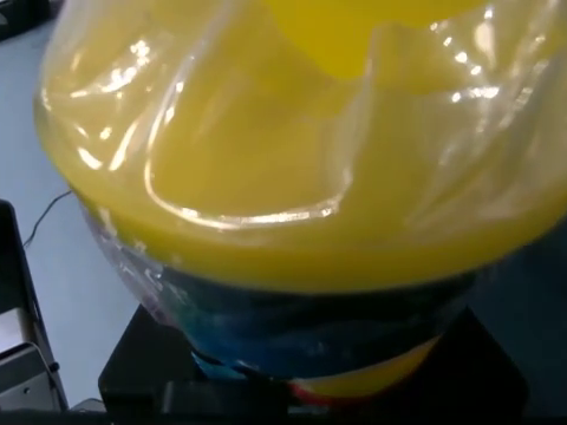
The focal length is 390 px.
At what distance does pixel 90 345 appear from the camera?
3.911ft

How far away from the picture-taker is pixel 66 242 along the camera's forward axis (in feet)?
4.624

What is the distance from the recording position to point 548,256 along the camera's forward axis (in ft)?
0.908

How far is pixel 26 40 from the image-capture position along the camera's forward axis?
2.016 metres

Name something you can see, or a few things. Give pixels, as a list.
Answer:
- lid [331,177]

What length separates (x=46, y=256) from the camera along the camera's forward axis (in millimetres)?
1382

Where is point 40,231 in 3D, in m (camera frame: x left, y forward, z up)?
(0.943, 1.444, -0.076)

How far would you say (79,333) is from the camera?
3.982 feet

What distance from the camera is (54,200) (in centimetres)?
150.7

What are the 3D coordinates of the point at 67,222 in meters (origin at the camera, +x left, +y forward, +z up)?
(0.843, 1.461, -0.039)

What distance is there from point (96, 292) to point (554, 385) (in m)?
1.339

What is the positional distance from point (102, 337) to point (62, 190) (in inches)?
26.84

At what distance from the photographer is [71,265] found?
135.6cm
